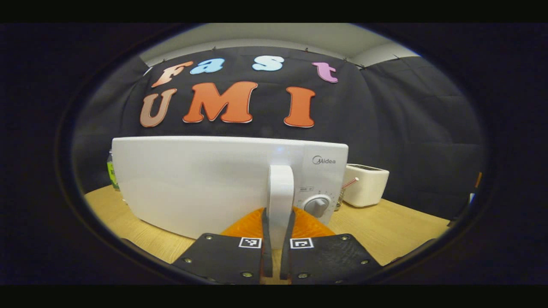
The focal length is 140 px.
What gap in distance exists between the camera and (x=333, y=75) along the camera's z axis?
77.2 centimetres

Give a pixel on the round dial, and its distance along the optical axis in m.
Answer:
[317, 206], 0.173 m

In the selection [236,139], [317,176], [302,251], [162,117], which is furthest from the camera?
[162,117]

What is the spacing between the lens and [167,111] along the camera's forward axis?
606 mm

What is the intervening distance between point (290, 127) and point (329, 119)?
0.264 metres

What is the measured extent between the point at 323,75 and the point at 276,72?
13.49 inches

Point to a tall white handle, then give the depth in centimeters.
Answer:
[281, 192], 11.7 centimeters

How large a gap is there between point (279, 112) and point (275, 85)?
0.661 ft

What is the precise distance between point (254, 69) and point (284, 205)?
89.8 cm

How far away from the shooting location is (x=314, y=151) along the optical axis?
16.3cm

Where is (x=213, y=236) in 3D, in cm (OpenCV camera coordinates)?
(-4.1, 6.2, 7.3)

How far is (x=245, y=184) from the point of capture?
0.144m

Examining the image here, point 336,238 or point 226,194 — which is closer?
point 336,238

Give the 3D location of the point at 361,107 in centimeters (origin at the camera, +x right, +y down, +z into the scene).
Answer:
(60.3, -37.8, 73.6)

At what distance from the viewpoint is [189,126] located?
0.645 meters

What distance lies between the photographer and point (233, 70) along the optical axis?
26.63 inches

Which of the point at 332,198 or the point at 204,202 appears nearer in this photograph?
the point at 204,202

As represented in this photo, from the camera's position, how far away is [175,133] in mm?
636

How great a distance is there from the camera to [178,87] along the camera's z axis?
24.13 inches

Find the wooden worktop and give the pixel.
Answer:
(385, 231)
